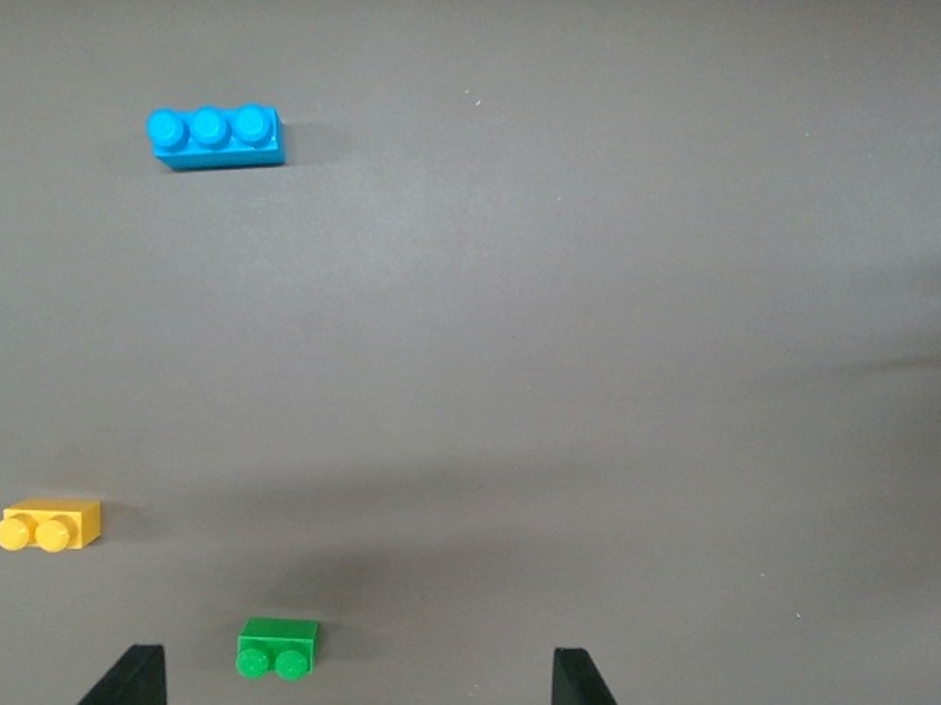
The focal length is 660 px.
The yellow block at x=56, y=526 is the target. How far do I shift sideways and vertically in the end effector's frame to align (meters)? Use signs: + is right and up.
(-0.264, -0.057)
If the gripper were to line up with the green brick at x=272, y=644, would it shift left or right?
left
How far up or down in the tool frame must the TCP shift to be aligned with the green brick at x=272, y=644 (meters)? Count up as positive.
-0.162
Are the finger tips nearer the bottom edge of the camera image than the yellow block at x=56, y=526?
yes
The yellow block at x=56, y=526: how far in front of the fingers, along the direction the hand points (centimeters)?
34.7
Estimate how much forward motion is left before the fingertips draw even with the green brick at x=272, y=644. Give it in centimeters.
36.5
